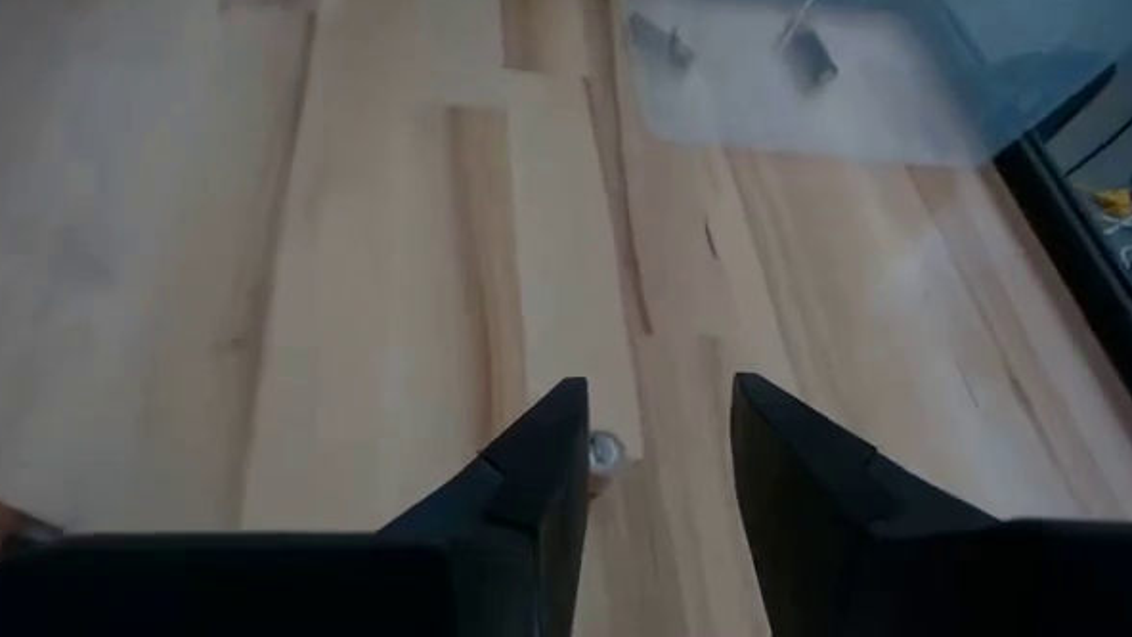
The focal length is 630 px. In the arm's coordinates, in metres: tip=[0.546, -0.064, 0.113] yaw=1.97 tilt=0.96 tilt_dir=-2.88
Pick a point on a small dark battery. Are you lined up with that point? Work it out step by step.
Small dark battery: at (805, 54)
Spot straight below the gripper: (551, 546)
Offset right in the image ≈ 0.110 m
Offset up in the image ≈ 0.224 m
Image right, in the arm's axes = (cos(yaw), sin(yaw)) = (cos(1.97), sin(1.97)) = (-0.389, 0.921)
Image up, in the arm's axes = (-sin(yaw), cos(yaw)) = (-0.921, -0.389)
Move = offset right · image right + offset up · image up = 0.110 · (-0.389, 0.921) + 0.224 · (-0.921, -0.389) = (-0.249, 0.014) m
New position = tip + move = (0.546, -0.064) + (-0.249, 0.014) = (0.297, -0.050) m
Distance to move = √((-0.249)² + 0.014²) = 0.249 m
Lined up (within 0.02 m)? 0.249 ≥ 0.02, so no
